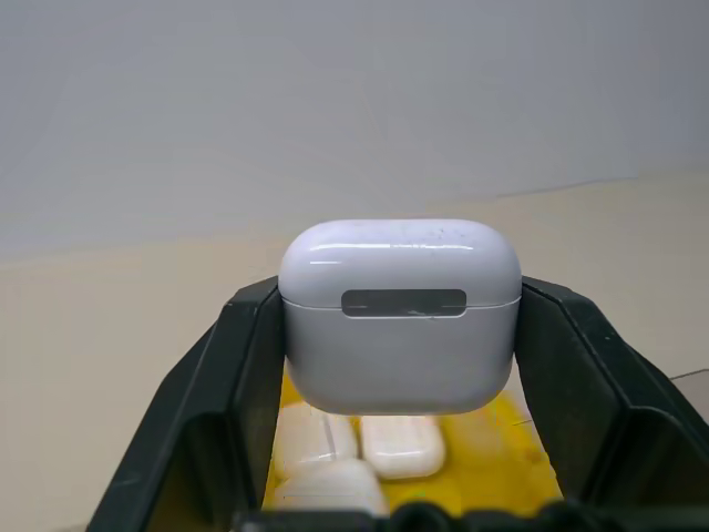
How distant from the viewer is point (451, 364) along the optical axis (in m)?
0.09

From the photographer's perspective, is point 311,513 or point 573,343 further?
point 573,343

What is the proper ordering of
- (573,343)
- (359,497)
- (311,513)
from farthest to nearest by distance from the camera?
(359,497) → (573,343) → (311,513)

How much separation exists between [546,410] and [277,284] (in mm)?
56

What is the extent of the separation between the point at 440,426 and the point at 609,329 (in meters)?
0.18

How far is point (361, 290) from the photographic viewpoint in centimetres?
8.4

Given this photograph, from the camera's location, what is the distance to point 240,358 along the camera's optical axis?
6.5cm

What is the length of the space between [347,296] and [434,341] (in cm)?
2.0

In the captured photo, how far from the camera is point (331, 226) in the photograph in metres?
0.09

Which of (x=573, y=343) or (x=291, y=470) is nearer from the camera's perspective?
(x=573, y=343)

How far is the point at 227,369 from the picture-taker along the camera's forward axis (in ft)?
0.21

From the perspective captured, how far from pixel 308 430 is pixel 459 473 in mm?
81

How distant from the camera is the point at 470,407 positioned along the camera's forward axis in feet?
0.30

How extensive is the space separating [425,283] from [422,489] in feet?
0.58

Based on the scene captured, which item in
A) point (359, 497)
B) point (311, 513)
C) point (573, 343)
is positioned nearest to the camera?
point (311, 513)

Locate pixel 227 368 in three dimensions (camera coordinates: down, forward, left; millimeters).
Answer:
(15, 64, 19)

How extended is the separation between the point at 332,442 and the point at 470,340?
0.541 feet

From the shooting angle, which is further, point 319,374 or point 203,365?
point 319,374

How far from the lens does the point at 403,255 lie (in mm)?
83

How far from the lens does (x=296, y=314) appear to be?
0.09 meters

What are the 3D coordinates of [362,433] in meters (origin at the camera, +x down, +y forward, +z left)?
(0.090, 0.235, -0.004)

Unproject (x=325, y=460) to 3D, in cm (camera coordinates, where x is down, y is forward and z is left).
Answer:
(9.8, 21.9, 1.5)

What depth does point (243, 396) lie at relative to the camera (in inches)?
2.44
